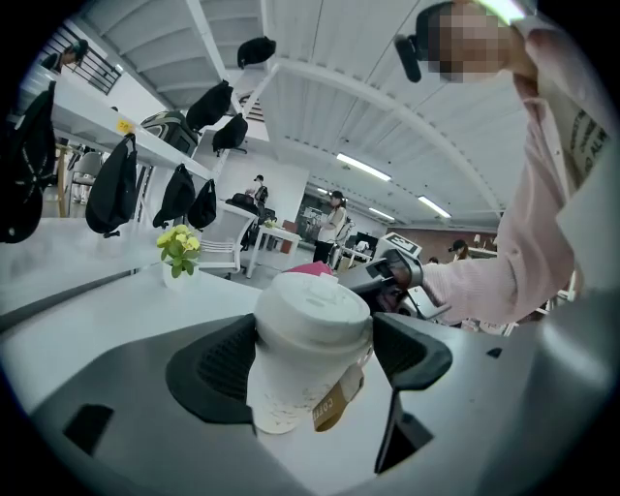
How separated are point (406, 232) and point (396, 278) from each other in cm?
651.0

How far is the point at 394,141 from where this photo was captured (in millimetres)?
2081

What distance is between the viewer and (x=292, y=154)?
3.707 m

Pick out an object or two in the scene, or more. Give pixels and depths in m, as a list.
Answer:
- drink container (305,329): 0.071 m

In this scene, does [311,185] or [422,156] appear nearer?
[422,156]

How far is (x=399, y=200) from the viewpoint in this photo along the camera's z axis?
429.8 centimetres

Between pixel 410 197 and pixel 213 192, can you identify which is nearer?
pixel 213 192

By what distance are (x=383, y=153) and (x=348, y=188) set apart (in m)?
2.438

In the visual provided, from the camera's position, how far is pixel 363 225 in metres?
5.303

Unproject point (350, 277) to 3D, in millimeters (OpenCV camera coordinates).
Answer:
(47, 40, 180)

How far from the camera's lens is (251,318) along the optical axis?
0.262 feet

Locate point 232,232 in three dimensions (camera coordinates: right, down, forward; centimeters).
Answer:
(-62.7, -10.6, 105.2)

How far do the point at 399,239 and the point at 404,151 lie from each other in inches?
120.05

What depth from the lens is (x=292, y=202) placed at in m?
4.390

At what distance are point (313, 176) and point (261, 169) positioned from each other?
176.4 cm

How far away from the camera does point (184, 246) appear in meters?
0.259

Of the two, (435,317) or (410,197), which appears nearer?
(435,317)

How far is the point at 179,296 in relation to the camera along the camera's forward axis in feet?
0.851
